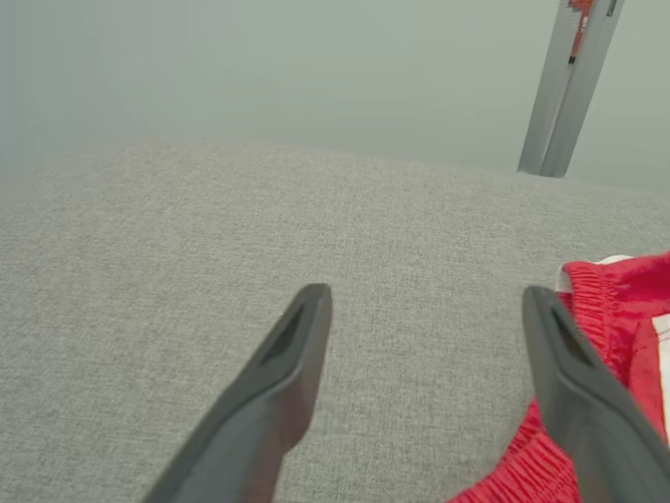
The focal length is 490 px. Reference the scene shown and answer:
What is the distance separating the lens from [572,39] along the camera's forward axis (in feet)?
2.009

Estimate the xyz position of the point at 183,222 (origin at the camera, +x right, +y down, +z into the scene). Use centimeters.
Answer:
(-9.4, -1.8, 32.7)

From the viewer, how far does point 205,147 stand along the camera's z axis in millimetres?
440

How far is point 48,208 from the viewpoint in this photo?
0.352 m

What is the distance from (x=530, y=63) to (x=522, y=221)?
0.406 m

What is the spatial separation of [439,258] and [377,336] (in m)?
0.077

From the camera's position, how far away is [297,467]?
0.187m

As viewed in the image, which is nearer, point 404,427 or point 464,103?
point 404,427

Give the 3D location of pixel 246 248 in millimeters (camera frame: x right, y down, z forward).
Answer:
(-51, -2, 300)

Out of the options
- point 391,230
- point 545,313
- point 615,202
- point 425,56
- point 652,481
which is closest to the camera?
point 652,481

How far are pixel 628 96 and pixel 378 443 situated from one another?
658 mm

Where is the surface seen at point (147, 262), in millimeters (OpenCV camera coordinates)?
(-103, 6, 291)

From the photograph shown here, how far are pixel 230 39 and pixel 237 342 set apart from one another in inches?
22.40

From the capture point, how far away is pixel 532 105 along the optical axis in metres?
0.666

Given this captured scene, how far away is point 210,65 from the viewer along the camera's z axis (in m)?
0.720

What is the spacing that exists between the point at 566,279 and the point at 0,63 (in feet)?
2.749

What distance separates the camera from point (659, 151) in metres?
0.663

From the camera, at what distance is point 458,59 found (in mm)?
653

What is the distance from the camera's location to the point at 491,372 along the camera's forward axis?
0.717ft

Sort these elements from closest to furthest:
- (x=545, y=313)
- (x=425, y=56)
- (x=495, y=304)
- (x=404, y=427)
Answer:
(x=545, y=313), (x=404, y=427), (x=495, y=304), (x=425, y=56)

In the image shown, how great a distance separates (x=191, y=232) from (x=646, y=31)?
0.622m

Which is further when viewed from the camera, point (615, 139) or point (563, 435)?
point (615, 139)

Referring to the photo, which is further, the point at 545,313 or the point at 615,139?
the point at 615,139
